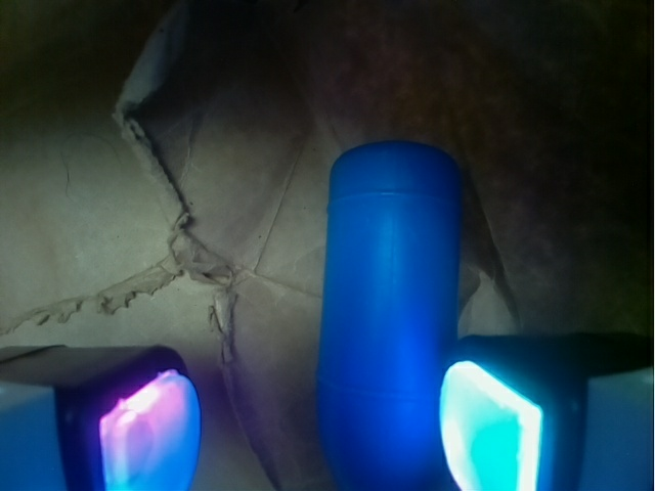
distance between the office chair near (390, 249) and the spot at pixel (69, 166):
not visible
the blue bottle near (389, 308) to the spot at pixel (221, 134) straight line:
0.068 m
